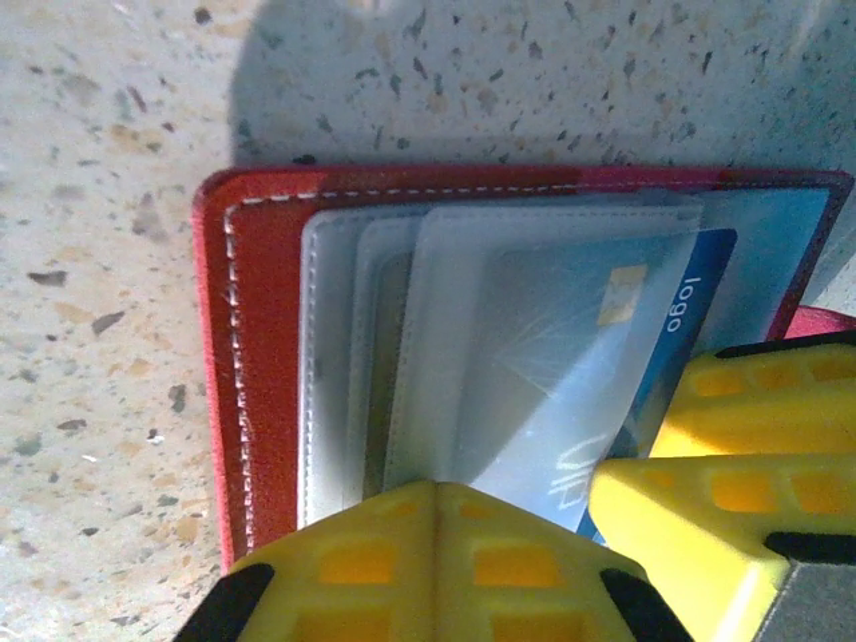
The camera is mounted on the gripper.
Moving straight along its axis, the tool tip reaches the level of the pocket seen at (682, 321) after 0.04 metres.
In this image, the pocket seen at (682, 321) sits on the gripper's right.
